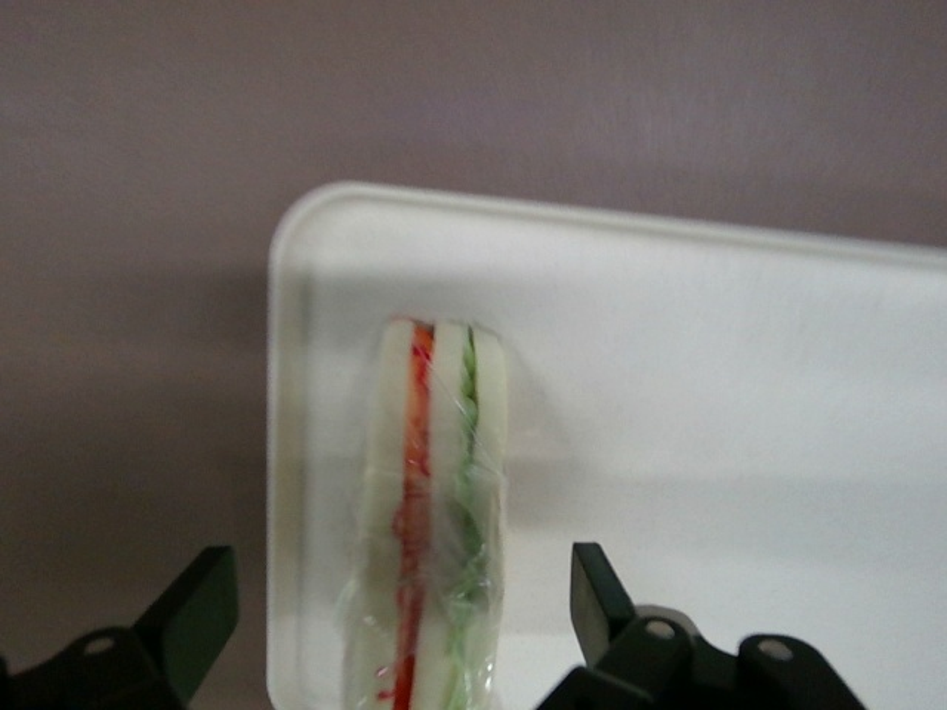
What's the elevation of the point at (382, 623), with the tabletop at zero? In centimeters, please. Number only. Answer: 8.6
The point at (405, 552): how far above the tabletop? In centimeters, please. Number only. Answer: 7.1
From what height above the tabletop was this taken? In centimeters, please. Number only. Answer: 22.8
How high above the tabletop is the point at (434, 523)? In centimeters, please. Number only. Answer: 6.4
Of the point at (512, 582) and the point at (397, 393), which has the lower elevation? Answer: point at (512, 582)
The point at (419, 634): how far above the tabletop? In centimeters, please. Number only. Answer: 8.7
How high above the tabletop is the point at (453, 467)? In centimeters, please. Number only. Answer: 4.9
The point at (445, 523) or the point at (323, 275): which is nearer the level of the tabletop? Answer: point at (323, 275)
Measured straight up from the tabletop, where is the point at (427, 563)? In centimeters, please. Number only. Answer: 7.3
